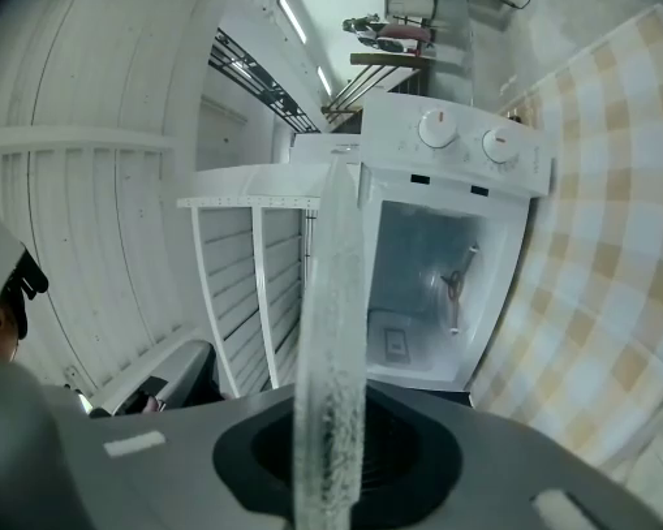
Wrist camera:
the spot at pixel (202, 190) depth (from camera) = 1.446 m
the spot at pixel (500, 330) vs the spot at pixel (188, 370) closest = the spot at pixel (188, 370)
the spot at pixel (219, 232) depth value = 1.194 m
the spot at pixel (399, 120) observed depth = 0.183 m
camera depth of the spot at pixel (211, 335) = 2.122 m
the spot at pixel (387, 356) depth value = 0.381 m
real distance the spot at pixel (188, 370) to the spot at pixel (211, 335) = 2.531 m
